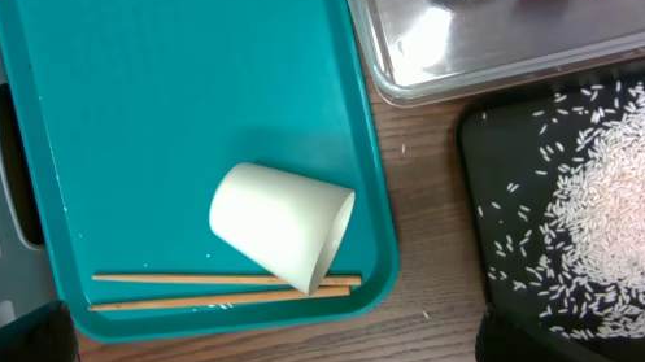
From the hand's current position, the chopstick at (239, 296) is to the left.
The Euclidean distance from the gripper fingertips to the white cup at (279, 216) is 177 millimetres.
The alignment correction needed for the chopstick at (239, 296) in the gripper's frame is 30 millimetres left and 166 millimetres down.
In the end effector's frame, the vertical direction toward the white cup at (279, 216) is down.
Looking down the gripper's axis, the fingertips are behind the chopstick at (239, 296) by 199 millimetres.
